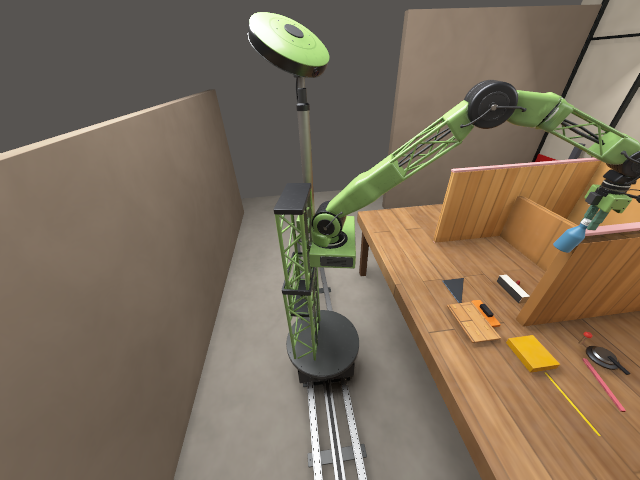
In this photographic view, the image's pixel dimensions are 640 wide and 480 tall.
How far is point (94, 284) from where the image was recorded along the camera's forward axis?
3.132 feet

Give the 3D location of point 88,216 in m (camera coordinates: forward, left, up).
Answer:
(0.958, 0.887, 0.090)

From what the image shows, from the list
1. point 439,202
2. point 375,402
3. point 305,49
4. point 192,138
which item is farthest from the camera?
point 439,202

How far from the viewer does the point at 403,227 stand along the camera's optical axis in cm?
199.2

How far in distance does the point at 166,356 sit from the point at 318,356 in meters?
0.871

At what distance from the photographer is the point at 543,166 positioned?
156.2cm

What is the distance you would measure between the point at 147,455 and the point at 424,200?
150.20 inches

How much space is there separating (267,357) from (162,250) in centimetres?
106.1

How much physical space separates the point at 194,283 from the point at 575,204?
277.9 centimetres

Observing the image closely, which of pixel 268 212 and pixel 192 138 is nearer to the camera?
pixel 192 138

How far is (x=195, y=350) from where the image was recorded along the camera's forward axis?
173.5 cm

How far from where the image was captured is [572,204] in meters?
1.763

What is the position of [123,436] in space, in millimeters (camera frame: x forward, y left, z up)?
(1022, 803, -803)

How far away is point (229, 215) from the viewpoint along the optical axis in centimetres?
294.7

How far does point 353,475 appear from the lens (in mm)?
1321

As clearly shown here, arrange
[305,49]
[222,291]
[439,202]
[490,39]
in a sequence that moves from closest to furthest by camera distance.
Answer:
[305,49]
[222,291]
[490,39]
[439,202]

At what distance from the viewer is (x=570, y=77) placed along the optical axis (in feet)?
9.771

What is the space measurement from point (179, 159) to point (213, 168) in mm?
762

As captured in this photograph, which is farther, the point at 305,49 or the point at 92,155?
the point at 92,155

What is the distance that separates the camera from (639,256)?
102.2 cm

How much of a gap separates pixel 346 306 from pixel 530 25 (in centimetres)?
351.6

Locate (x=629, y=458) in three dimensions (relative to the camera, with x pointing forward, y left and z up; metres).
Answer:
(0.812, -1.004, -0.709)

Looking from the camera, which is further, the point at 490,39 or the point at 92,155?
the point at 490,39
